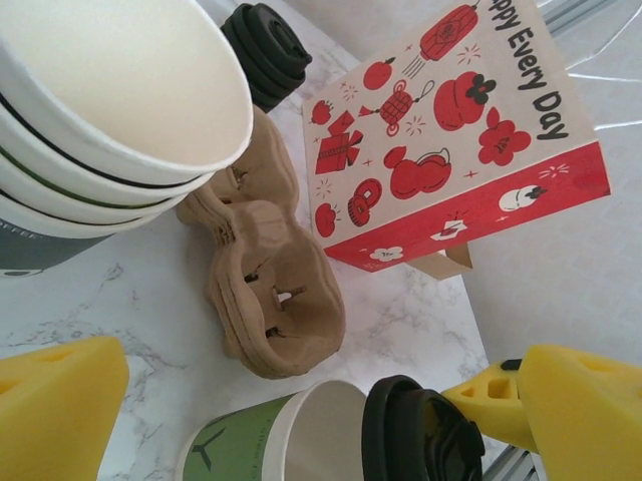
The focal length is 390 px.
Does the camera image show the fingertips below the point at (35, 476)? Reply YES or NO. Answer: NO
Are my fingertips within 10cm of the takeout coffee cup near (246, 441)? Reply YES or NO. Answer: NO
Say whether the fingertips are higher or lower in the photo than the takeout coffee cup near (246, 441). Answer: higher
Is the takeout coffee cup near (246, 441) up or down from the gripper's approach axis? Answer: down
